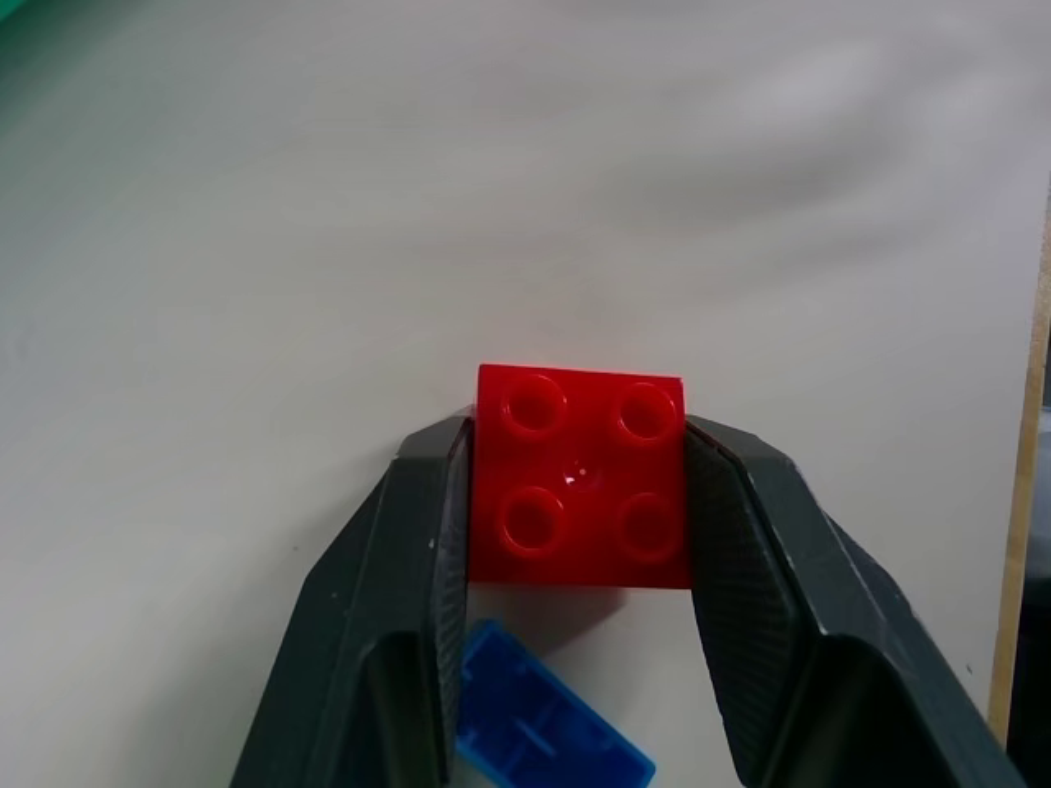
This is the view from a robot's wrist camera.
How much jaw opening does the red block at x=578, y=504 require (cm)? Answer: ~3.0 cm.
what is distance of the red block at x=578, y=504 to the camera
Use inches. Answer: ~3.6 in.
